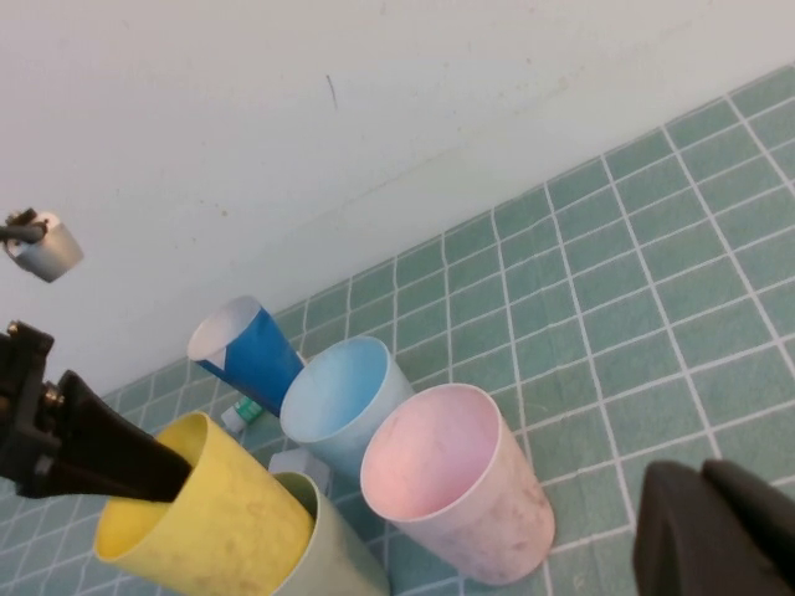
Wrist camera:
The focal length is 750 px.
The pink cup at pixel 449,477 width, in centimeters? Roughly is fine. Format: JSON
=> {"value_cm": 6}
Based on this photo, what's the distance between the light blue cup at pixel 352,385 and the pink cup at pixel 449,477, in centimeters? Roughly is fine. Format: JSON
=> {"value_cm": 9}
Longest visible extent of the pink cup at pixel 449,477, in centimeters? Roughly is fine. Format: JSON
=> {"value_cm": 10}
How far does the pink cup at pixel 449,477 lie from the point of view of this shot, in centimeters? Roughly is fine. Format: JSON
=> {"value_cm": 38}
